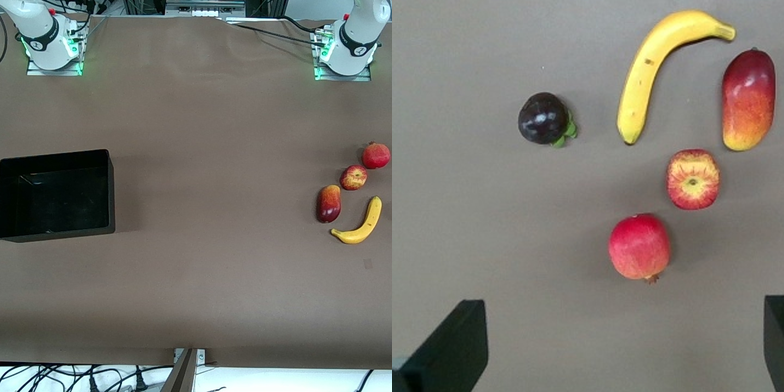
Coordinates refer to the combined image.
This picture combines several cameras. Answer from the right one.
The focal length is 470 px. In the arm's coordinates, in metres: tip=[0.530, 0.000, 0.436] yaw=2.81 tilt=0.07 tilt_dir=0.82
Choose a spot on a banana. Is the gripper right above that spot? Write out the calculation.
Banana: pixel (656, 63)
Going straight down, the gripper lands at: (659, 126)
Gap right in the image ≈ -0.001 m
Gap up in the image ≈ 0.080 m
Image right, in the arm's axes = (cos(yaw), sin(yaw)) = (cos(2.81), sin(2.81)) = (-0.946, 0.326)
Image up, in the arm's axes = (-sin(yaw), cos(yaw)) = (-0.326, -0.946)
Move = gap right × image right + gap up × image up = -0.001 × (-0.946, 0.326) + 0.080 × (-0.326, -0.946) = (-0.025, -0.076) m
New position = tip + move = (0.530, 0.000) + (-0.025, -0.076) = (0.505, -0.076) m
Distance to move = √((-0.025)² + (-0.076)²) = 0.080 m
Lined up (within 0.02 m)? 0.080 ≥ 0.02, so no
